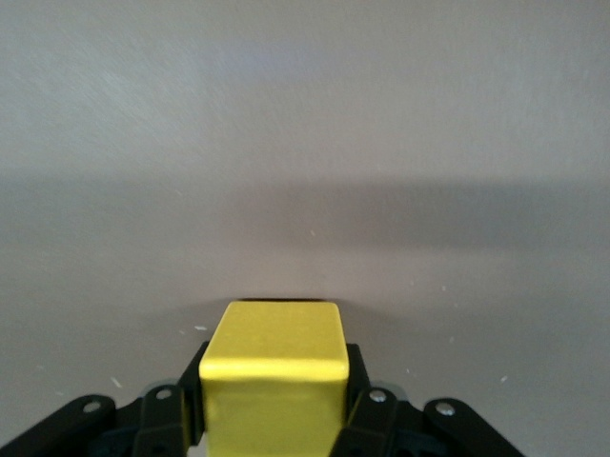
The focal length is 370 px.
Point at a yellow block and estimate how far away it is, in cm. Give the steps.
Location: (274, 367)
Opposite edges: (201, 379), (347, 379)
Size in pixels = 347 − 201 = 146 px
Actual size ≈ 4.8 cm
Distance = focal length × actual size / size in pixels = 370 × 4.8 / 146 = 12.2 cm
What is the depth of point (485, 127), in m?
0.159
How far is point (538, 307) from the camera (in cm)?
17.9
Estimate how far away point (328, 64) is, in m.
0.153
